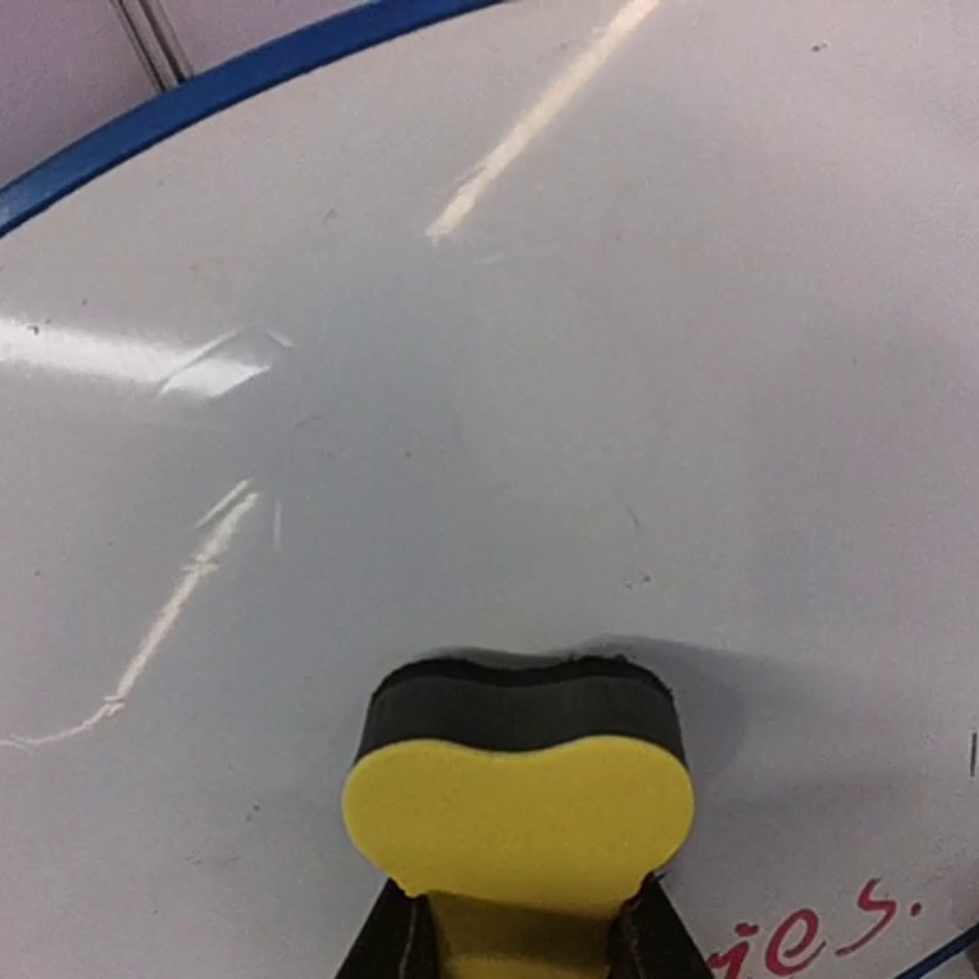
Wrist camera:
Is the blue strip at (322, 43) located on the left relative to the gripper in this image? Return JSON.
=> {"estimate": true}
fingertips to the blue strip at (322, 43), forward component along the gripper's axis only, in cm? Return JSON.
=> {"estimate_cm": 2.3}
